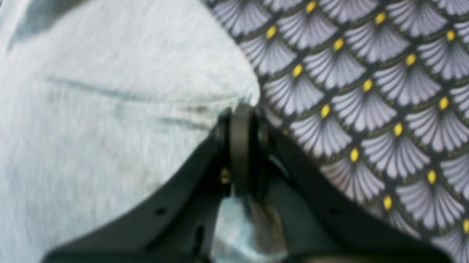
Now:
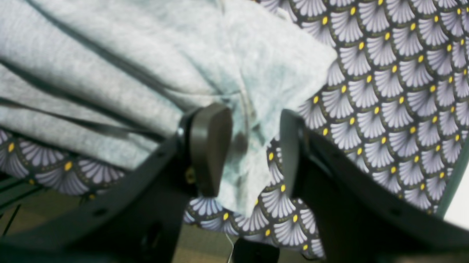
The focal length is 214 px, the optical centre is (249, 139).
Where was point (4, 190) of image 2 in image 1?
out of view
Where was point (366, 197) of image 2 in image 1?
on the gripper
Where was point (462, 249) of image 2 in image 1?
on the gripper
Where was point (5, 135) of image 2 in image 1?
out of view
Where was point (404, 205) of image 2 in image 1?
on the gripper
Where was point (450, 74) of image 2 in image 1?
out of view
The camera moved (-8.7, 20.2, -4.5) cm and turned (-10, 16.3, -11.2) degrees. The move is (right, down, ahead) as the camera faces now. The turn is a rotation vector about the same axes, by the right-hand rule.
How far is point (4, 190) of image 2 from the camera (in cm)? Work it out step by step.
Same point in image 1: out of view, so can't triangulate
Estimated depth ≈ 31.5 cm
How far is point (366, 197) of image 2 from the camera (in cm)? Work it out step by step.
Same point in image 1: it moves with the camera, so can't triangulate
Estimated depth ≈ 5.9 cm
